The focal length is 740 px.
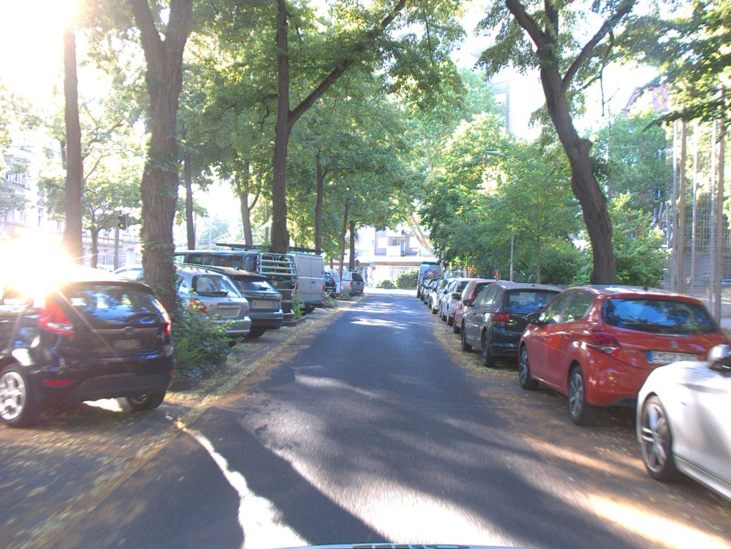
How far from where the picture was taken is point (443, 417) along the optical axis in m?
7.96

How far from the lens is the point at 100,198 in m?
49.8

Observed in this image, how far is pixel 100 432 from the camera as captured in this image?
22.8ft

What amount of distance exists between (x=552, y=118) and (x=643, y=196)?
51.6 meters

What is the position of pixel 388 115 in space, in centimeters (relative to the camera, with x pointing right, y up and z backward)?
(105, 703, -3435)

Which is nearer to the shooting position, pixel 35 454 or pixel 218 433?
pixel 35 454

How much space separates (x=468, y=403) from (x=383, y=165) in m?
26.1

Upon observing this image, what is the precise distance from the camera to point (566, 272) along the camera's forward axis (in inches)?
1626

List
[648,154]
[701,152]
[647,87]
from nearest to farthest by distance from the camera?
[647,87] < [701,152] < [648,154]

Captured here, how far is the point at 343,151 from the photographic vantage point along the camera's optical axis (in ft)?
124

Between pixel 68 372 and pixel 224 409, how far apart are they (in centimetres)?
196

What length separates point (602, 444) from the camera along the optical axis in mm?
7040

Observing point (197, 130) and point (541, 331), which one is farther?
point (197, 130)

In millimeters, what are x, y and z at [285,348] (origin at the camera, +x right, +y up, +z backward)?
(-1664, -1479, -15410)

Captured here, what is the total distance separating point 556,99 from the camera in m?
19.0

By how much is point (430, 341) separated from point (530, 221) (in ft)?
46.0

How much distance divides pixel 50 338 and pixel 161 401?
62.5 inches

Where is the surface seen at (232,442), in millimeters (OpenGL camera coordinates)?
(-1205, -1454, -6722)

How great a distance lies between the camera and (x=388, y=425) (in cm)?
748

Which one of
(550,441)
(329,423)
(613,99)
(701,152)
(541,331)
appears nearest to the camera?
(550,441)

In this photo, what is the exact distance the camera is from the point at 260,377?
1092cm

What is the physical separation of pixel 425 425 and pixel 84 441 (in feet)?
10.7

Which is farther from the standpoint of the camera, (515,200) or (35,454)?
(515,200)
